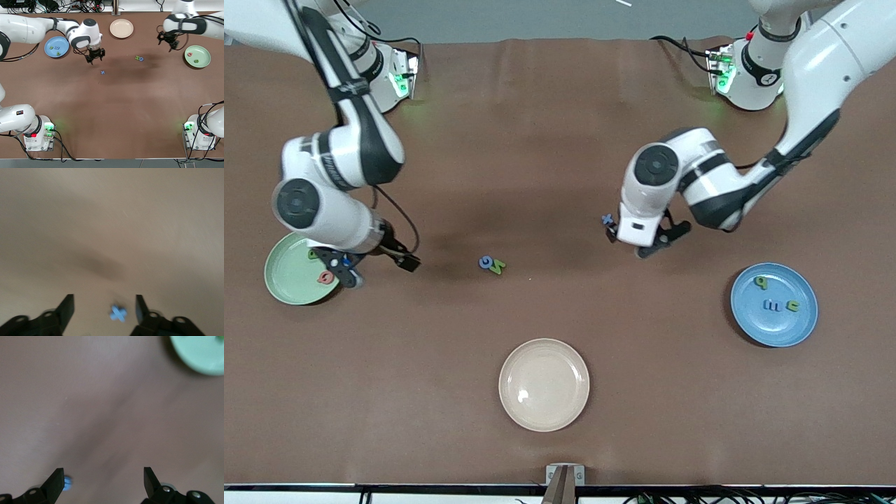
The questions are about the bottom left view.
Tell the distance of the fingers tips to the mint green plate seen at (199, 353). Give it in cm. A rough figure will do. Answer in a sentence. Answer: The mint green plate seen at (199, 353) sits 26 centimeters from the gripper's fingertips.
